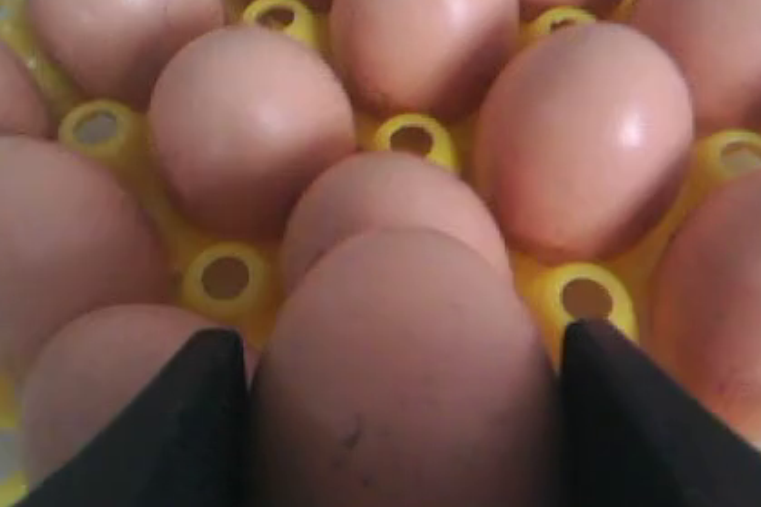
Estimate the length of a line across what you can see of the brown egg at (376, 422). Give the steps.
Actual size ~ 3.5 cm
Endpoints: (253, 422), (554, 422)
Apparent size = 554 - 253 = 301 px
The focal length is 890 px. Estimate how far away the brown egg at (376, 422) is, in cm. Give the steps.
Depth = focal length * actual size / apparent size = 890 * 3.5 / 301 = 10.3 cm
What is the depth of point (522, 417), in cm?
9.8
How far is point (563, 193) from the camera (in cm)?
16.6
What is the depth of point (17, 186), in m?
0.156
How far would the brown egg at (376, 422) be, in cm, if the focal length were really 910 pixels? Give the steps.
Depth = focal length * actual size / apparent size = 910 * 3.5 / 301 = 10.6 cm
